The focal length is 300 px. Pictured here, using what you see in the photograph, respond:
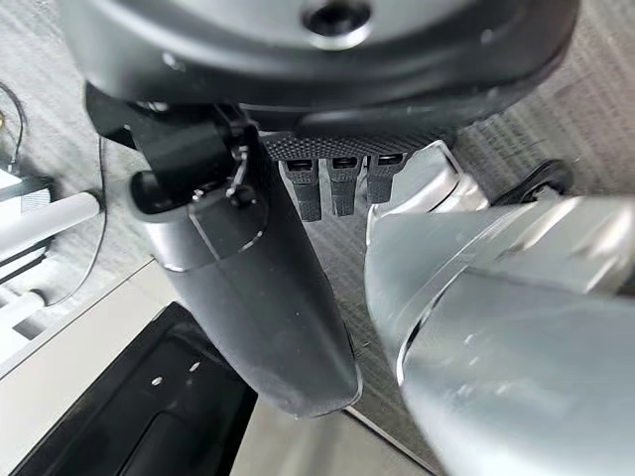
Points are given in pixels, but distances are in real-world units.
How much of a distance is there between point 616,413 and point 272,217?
0.342ft

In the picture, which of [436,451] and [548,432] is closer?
[548,432]

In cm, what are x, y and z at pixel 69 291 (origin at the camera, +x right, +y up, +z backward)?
(-73.2, -13.3, -88.4)

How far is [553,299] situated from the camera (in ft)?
0.388

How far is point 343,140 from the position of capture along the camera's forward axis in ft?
0.224

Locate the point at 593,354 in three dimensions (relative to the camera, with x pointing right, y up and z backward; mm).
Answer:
(86, -34, -92)

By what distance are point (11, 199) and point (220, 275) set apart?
95.5 cm

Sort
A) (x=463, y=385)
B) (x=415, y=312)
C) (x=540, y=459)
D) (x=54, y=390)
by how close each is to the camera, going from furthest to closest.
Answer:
(x=54, y=390) > (x=415, y=312) > (x=463, y=385) > (x=540, y=459)

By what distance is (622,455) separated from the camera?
2.79 inches

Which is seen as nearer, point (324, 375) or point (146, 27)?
point (146, 27)

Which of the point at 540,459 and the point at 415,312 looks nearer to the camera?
the point at 540,459

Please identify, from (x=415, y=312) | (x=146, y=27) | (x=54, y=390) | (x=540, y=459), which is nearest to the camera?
(x=146, y=27)

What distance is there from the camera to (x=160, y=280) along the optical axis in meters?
0.714

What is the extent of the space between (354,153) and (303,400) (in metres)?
0.082

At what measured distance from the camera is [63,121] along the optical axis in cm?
67.3

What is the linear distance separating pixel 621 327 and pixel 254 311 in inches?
4.54

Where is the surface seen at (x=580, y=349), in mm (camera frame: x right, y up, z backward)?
(85, -33, -95)

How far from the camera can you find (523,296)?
0.416ft

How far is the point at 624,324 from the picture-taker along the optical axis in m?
0.095

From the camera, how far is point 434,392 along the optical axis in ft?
0.386

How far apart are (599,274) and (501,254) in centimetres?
3.8

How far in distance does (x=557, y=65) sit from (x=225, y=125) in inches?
2.44

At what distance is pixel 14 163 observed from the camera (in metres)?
0.722
